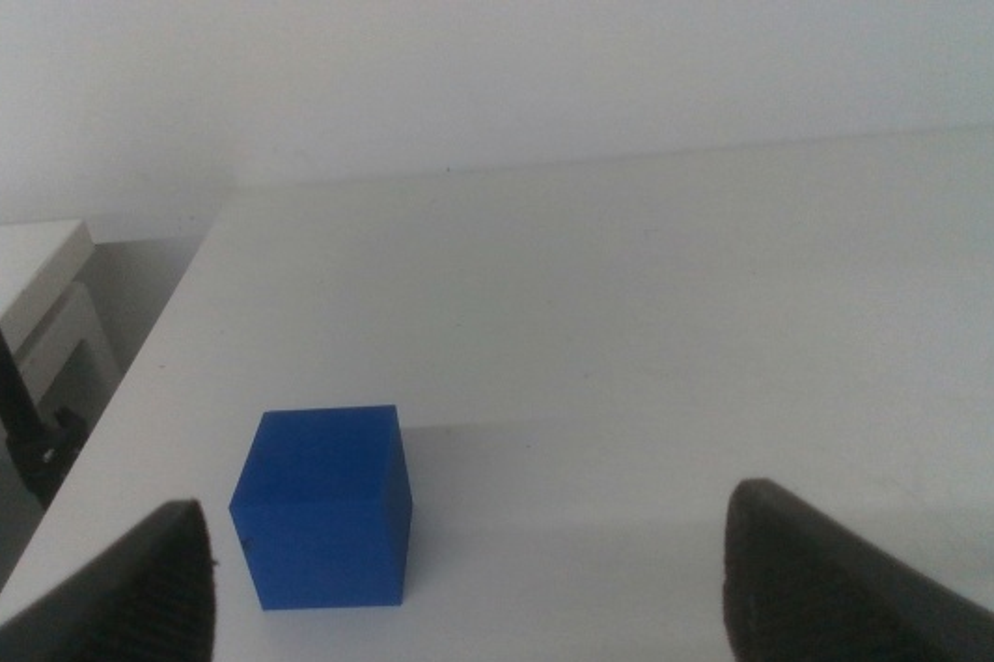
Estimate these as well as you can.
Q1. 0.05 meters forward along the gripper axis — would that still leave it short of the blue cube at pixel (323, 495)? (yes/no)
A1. Yes

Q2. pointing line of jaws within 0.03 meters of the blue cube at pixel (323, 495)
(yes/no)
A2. No

